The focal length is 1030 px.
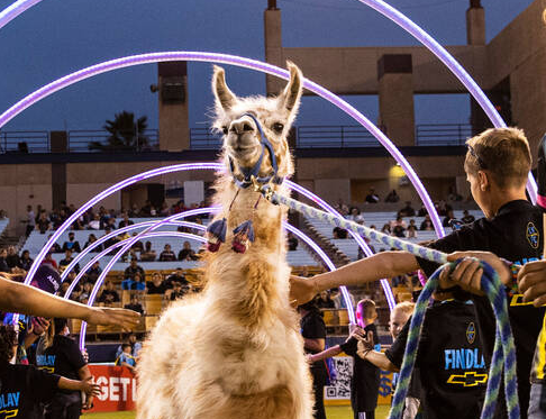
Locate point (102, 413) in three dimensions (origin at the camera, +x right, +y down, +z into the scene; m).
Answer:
(-3.98, 4.78, 24.05)

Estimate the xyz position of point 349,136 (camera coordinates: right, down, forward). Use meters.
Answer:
(3.69, -3.50, 49.19)

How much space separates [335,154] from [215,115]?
4175cm

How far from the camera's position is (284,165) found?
19.1 ft

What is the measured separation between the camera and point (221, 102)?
6.12 meters

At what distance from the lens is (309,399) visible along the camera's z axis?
562cm

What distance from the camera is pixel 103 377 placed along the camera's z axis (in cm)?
2375

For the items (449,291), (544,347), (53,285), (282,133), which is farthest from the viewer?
(53,285)

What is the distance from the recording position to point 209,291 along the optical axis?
5.60 meters

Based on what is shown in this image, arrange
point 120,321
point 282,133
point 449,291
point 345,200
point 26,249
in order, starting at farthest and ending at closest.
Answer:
point 345,200
point 26,249
point 282,133
point 120,321
point 449,291

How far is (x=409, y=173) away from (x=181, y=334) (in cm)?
781

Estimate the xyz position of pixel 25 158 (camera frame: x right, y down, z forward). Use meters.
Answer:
(-11.46, -2.34, 47.71)

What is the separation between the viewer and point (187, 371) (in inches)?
218

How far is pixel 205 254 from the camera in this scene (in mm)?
5817

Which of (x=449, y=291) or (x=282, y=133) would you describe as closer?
(x=449, y=291)

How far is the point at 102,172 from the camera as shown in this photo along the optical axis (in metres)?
47.7

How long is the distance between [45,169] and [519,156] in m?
44.3

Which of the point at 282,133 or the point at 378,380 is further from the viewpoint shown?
the point at 378,380

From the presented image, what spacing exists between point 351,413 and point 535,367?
21226 mm

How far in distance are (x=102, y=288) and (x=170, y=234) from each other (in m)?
11.9

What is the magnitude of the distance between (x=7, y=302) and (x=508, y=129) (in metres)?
2.65

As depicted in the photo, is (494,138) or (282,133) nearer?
(494,138)

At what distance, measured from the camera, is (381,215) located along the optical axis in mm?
40482
